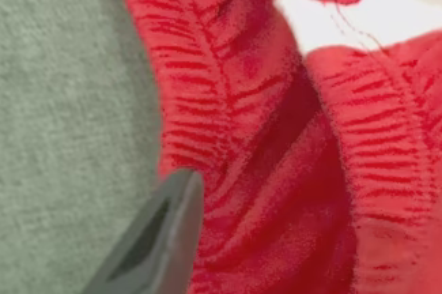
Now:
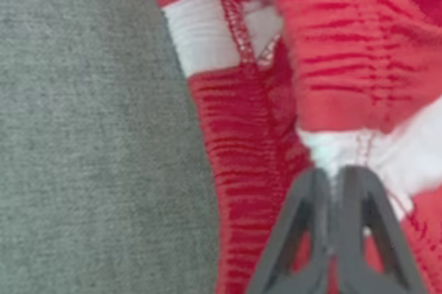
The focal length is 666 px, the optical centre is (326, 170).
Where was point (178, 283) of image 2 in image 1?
[113, 177]
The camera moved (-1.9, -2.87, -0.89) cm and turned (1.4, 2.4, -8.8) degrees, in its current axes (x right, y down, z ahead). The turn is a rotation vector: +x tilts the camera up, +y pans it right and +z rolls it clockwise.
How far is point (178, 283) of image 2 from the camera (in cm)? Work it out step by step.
Match in image 1: (113, 177)
Lens distortion: small
Without the rotation = (113, 177) rotated by (-1.4, -2.4, 8.8) degrees = (82, 158)
Parallax in y = 158 − 283 = -125 px
Pixels from centre = 158 − 170 = -12 px
Depth = (focal length × move down − pixels from centre × move ahead) / parallax = (666 × (-2.87) − (-12) × (-0.89)) / (-125) = (-1911.42 − 10.68) / (-125) = -1922.1 / (-125) = 15.4 cm
